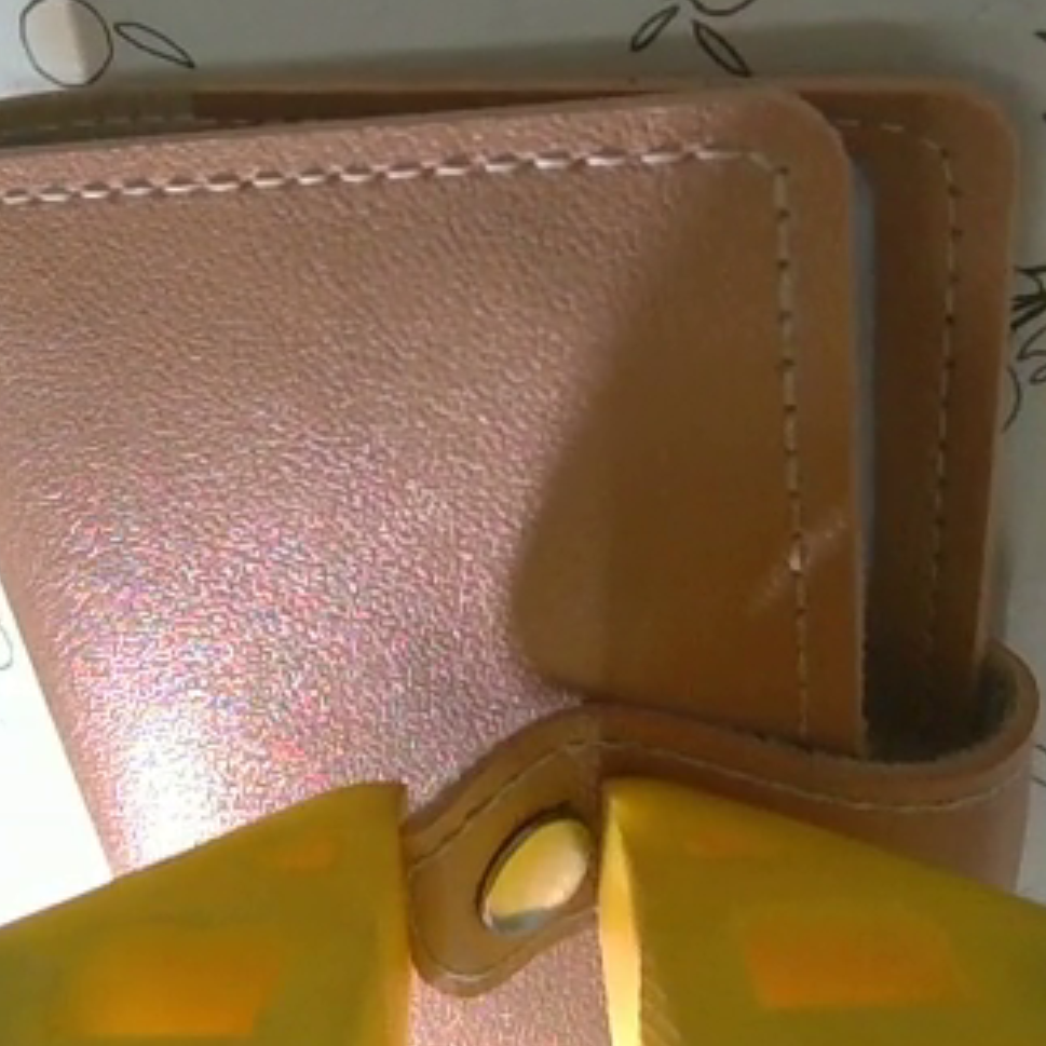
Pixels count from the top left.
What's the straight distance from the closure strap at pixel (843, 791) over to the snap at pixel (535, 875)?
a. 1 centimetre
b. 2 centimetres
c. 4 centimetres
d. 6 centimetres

b.

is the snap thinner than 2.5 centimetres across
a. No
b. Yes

b.

